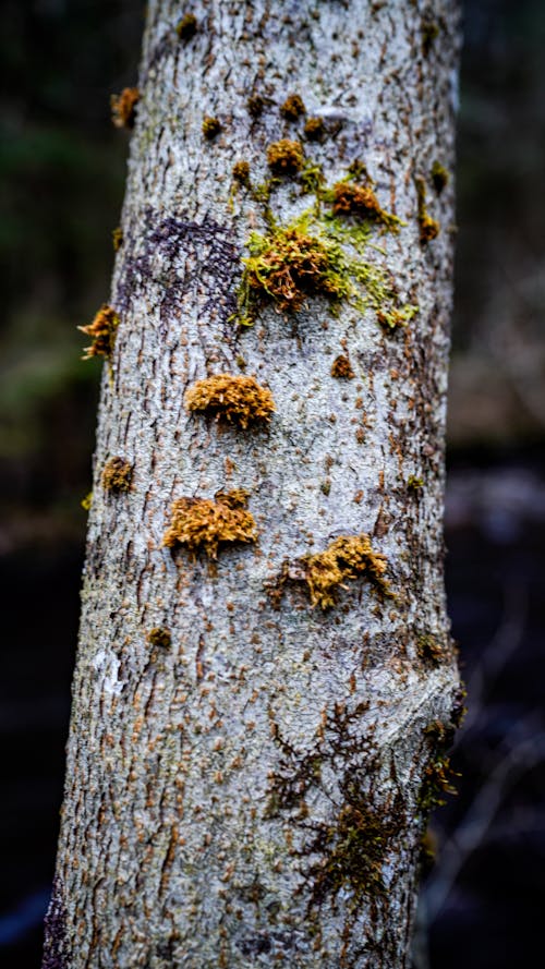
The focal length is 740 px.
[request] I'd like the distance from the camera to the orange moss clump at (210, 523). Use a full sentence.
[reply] The distance between the lens and the orange moss clump at (210, 523) is 31.9 cm.
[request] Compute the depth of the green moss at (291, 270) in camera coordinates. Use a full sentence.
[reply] The distance between the lens and the green moss at (291, 270) is 33.7 cm.
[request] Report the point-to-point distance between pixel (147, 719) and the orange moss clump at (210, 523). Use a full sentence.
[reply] distance from pixel (147, 719) to the orange moss clump at (210, 523) is roughly 8.9 cm
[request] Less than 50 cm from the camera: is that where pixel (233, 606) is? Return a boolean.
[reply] True
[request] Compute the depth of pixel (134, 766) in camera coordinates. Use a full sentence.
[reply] From where the picture was taken, pixel (134, 766) is about 31.7 cm away.
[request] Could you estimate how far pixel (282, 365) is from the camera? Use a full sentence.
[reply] The range from the camera to pixel (282, 365) is 33.8 cm.
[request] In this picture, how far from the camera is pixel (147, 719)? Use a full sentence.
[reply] The camera is separated from pixel (147, 719) by 31.9 cm.
